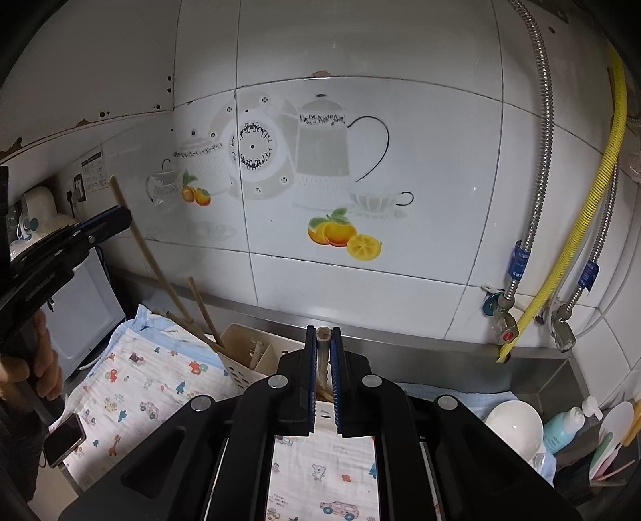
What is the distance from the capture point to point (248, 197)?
32.6cm

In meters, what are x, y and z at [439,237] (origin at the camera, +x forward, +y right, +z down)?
(0.282, 0.150, -0.044)

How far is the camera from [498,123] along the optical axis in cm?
18.5

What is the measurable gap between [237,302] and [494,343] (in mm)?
473

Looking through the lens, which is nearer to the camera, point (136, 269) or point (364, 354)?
point (364, 354)

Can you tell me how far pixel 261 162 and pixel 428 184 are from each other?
0.210m

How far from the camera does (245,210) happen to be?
0.339 m

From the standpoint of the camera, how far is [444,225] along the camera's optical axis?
0.272 metres

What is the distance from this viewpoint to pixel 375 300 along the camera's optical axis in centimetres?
36.0

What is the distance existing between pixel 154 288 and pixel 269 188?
388 millimetres

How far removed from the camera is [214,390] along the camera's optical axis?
391mm

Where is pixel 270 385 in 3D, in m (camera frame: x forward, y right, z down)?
(0.076, -0.017, 0.038)

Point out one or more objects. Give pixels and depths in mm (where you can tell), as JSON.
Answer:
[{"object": "patterned cloth", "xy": [132, 385], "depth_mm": 366}, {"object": "phone", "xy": [64, 439]}, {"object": "blue soap bottle", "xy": [565, 429]}, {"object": "tiled wall", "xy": [361, 281], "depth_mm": 349}, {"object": "white bowl", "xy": [515, 425]}]

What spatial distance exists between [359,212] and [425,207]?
81mm

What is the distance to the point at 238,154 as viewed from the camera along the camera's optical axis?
29.5 centimetres

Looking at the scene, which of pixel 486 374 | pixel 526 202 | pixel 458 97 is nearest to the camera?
pixel 458 97

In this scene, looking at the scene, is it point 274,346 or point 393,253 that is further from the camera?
point 274,346

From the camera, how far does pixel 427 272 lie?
0.311m
